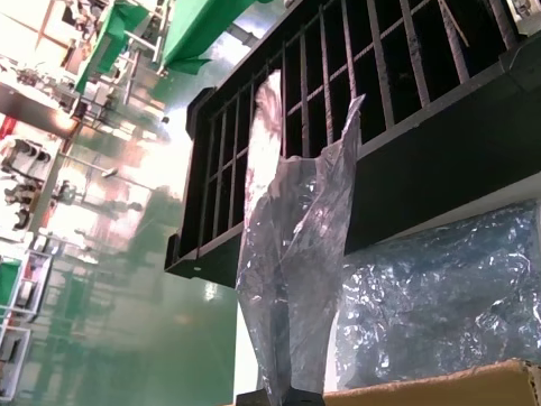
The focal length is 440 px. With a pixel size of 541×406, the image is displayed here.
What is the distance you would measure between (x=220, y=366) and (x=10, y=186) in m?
3.40

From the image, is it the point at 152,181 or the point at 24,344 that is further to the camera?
the point at 24,344

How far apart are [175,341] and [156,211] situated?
1.42 meters

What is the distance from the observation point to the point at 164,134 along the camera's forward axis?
4430 millimetres

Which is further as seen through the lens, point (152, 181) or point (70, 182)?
point (70, 182)

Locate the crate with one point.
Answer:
(442,173)

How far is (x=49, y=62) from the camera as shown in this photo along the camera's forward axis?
6.64 m

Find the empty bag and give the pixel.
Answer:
[291, 250]

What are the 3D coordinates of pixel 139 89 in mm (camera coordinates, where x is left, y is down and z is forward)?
(1661, -1442, 5621)

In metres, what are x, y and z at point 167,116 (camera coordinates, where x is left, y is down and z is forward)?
(1.050, -0.885, 4.525)

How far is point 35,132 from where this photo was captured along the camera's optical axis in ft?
22.49

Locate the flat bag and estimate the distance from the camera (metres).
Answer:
(442, 301), 0.448 metres

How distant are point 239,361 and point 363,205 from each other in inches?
14.23

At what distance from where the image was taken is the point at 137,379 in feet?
10.17

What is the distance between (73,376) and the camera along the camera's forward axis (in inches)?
166.87

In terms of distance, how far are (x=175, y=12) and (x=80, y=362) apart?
141.42 inches

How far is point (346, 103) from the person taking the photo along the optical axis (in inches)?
20.85

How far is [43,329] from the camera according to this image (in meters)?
5.87

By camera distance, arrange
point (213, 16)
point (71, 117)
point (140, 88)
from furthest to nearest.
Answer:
point (71, 117)
point (140, 88)
point (213, 16)

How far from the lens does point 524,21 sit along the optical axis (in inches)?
13.16
